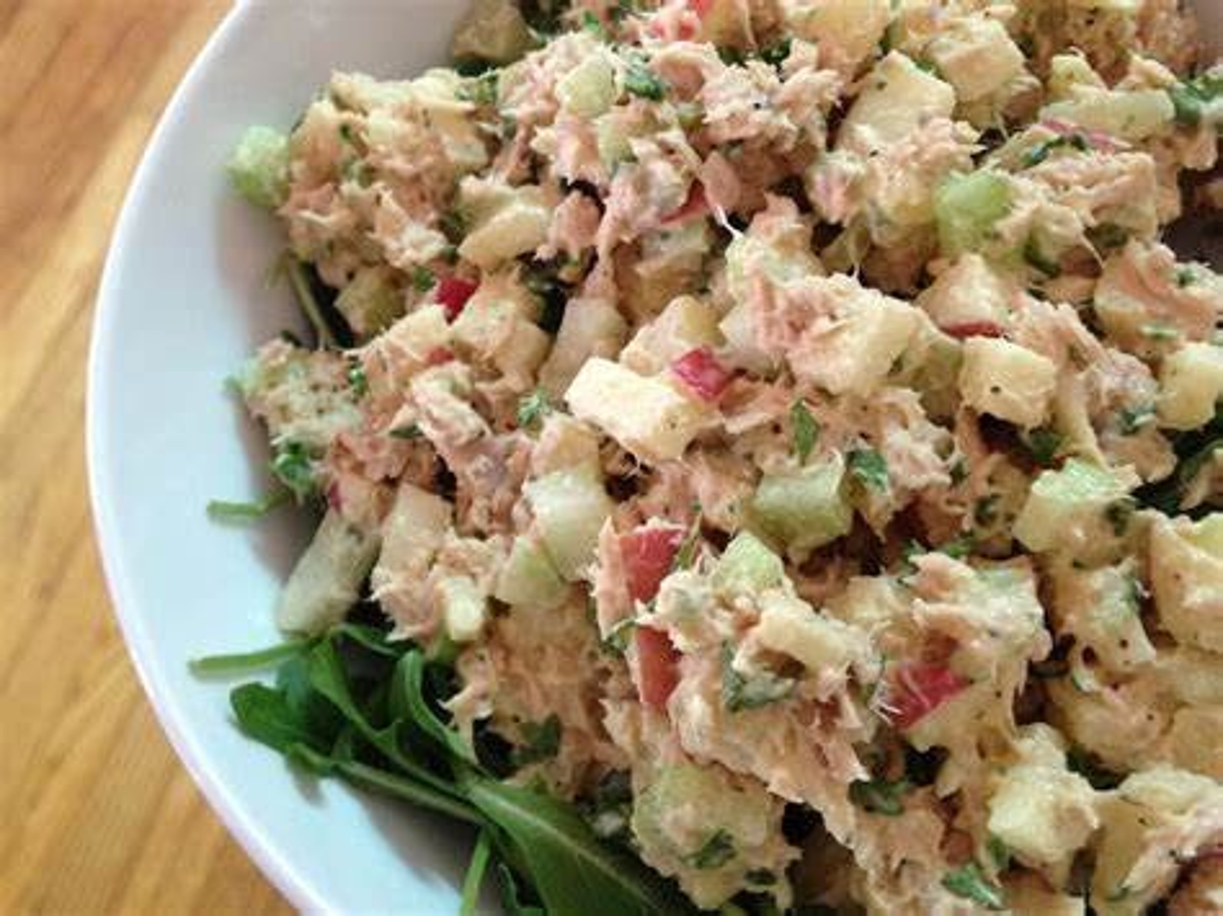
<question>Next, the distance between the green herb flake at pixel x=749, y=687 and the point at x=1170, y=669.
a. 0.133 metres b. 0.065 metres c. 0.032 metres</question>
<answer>b.</answer>
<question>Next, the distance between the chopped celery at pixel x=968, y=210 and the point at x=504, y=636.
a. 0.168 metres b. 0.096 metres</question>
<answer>b.</answer>
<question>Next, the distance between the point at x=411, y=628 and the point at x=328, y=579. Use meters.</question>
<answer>0.020 metres</answer>
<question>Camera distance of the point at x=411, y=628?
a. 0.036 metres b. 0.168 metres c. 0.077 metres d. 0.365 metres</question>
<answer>d.</answer>
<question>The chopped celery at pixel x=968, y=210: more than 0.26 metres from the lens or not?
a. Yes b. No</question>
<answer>a.</answer>
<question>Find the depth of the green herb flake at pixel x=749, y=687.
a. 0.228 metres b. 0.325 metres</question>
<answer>b.</answer>
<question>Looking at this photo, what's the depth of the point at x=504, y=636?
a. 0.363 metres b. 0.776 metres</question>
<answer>a.</answer>
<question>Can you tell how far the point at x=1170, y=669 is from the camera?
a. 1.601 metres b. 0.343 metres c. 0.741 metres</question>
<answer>b.</answer>
